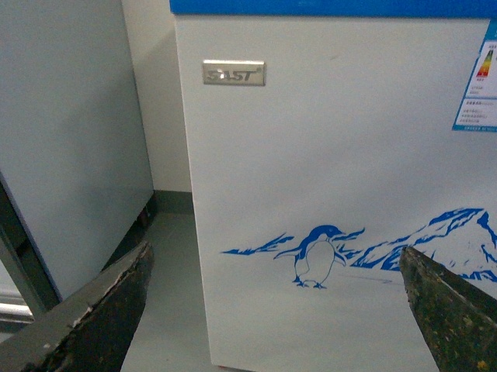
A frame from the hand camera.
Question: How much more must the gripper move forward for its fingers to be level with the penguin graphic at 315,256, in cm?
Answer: 27.1 cm

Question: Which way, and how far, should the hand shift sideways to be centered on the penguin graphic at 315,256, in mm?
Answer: right by 91 mm

